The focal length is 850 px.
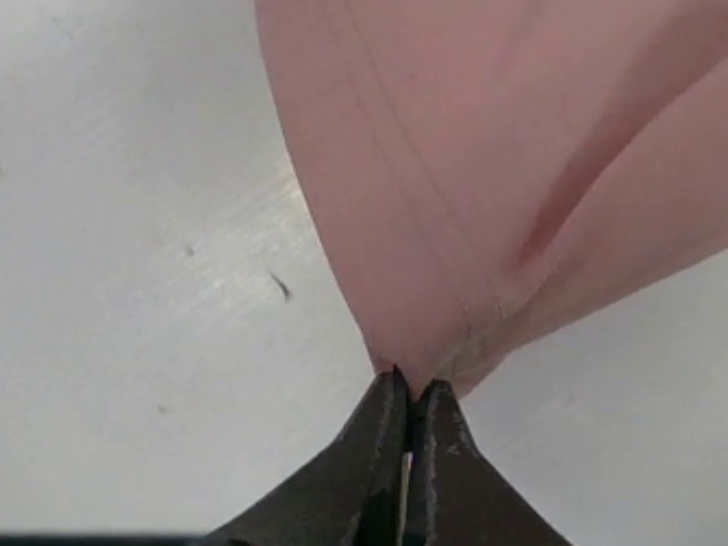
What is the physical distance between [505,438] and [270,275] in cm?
11.8

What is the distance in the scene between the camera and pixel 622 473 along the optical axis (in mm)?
350

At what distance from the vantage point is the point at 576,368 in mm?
349

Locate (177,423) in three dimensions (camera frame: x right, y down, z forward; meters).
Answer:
(-0.076, 0.062, 0.357)

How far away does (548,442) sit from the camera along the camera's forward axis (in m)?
0.351

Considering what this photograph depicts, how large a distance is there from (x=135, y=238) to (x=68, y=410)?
2.97 inches

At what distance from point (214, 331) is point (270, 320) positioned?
23mm

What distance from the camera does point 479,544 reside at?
7.7cm

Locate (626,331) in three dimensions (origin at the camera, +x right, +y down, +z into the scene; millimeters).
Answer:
(110, 25, 347)

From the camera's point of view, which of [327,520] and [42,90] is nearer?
[327,520]

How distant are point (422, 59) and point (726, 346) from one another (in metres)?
0.175

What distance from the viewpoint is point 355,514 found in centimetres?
8.6

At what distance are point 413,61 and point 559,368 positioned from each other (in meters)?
0.138

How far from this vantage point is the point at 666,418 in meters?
0.349

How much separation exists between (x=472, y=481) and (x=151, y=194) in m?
0.281

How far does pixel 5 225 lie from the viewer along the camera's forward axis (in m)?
0.357

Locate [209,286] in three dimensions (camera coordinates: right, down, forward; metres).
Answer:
(-0.062, 0.006, 0.354)

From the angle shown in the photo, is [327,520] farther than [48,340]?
No

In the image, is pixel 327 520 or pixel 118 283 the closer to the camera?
pixel 327 520

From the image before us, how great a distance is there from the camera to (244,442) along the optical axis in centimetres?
35.6

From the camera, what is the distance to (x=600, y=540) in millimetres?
352
